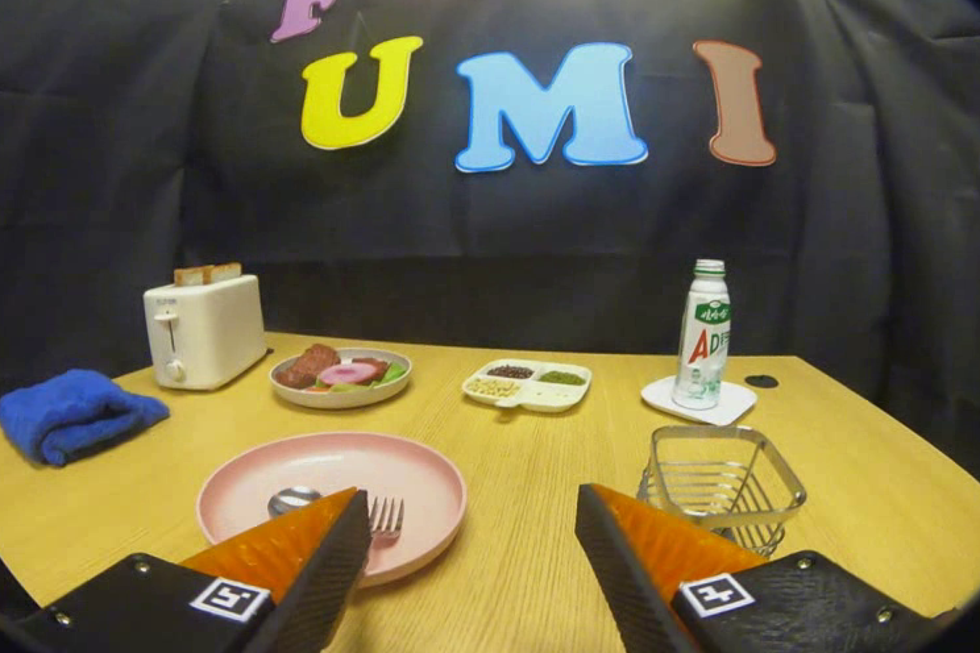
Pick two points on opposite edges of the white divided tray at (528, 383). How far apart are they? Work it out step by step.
True size ≈ 16.3 cm
Edges: (466, 380), (588, 391)
Apparent size = √((588 − 466)² + (391 − 380)²) = 122 px
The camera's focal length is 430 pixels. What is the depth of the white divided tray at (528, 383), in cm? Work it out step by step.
Distance = focal length × true size / apparent size = 430 × 16.3 / 122 = 57.5 cm
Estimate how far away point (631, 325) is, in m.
0.732
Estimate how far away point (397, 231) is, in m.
0.806
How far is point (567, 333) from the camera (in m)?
0.766
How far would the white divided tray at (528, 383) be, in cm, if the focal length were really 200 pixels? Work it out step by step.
Distance = focal length × true size / apparent size = 200 × 16.3 / 122 = 26.7 cm
